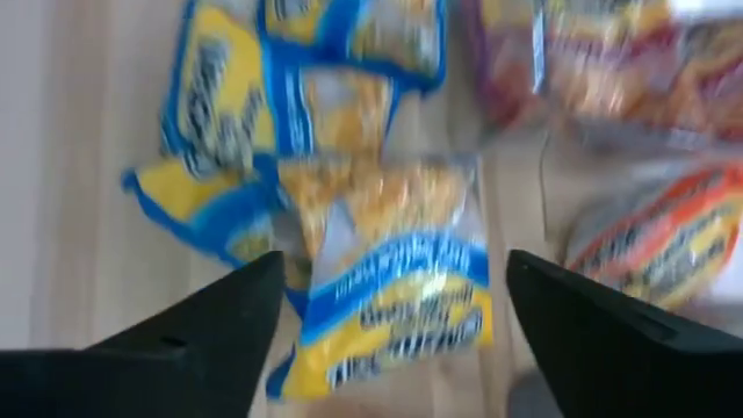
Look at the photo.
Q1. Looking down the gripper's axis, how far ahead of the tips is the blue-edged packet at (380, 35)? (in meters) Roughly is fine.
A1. 0.14

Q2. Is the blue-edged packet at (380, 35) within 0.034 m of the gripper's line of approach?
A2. no

